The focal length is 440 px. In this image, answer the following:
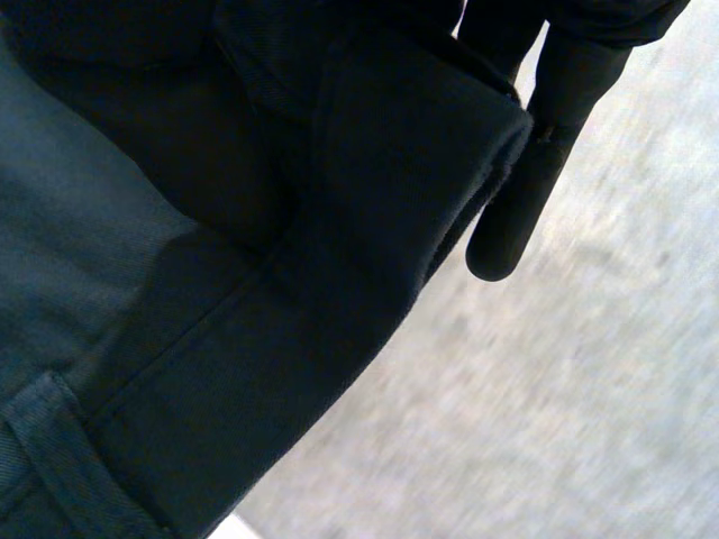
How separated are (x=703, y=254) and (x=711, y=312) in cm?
6.7

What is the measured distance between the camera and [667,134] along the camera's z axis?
1.713 feet

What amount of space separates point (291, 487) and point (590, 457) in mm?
385

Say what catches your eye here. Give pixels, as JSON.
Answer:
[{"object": "garment", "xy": [170, 282]}]

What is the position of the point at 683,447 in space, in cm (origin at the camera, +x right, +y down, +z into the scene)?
(36.6, 20.3, 48.9)

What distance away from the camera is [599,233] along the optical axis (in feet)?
1.766

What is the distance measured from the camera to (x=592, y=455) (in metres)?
0.514

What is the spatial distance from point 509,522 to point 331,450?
23.7 cm

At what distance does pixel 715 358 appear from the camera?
49.2 centimetres

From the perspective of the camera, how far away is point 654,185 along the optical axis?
0.523 meters

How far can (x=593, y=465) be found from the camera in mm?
512

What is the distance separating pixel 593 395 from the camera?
1.713 feet

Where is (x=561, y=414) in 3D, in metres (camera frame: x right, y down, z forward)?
(0.248, 0.180, 0.530)

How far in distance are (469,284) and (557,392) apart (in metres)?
0.168

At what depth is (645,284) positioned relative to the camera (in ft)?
1.702
